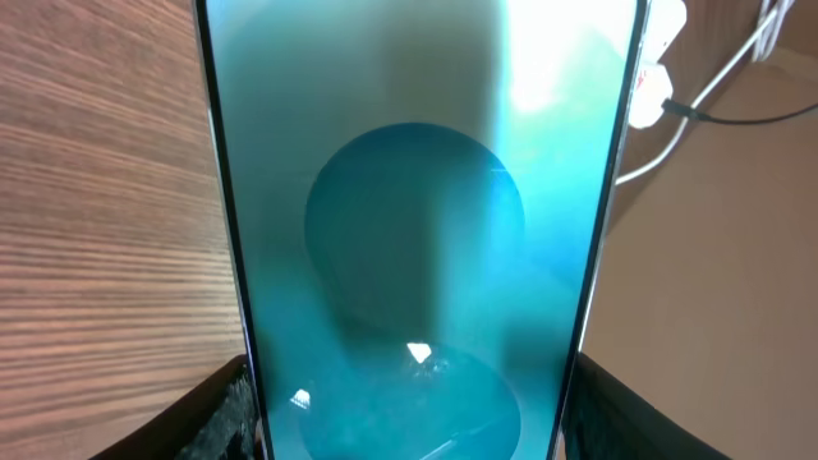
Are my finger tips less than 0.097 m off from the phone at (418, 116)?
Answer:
yes
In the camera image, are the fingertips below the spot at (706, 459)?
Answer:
no
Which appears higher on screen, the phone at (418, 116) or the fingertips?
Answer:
the phone at (418, 116)
